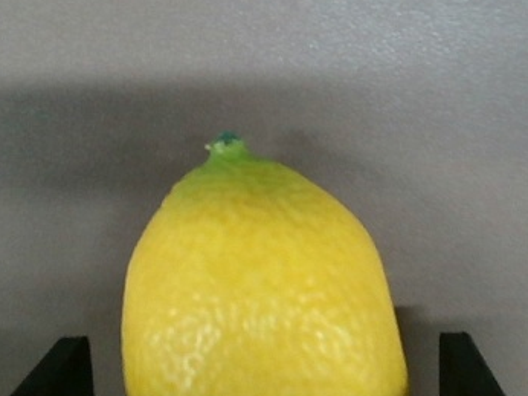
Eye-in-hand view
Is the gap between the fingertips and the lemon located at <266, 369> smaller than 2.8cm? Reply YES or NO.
NO

